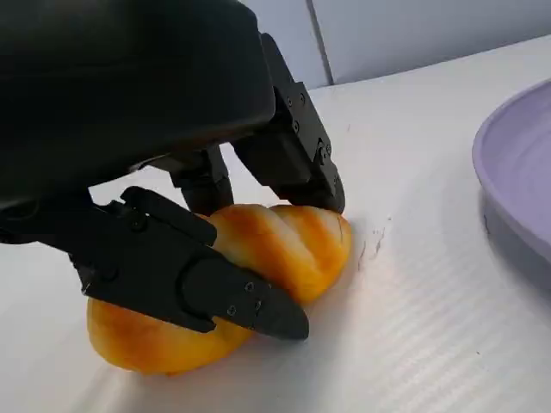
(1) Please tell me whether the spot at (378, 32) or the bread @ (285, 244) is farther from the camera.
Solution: The spot at (378, 32) is further.
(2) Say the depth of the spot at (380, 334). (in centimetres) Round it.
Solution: Roughly 11 cm.
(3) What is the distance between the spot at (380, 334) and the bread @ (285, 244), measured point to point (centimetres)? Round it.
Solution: Just about 4 cm.
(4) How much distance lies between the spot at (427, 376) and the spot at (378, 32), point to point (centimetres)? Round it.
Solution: roughly 40 cm
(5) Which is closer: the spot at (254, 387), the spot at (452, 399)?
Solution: The spot at (452, 399) is the nearer one.
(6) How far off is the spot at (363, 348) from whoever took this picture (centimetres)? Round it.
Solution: The spot at (363, 348) sits about 11 cm away.
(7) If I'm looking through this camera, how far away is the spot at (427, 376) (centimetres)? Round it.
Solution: 9 cm, roughly.
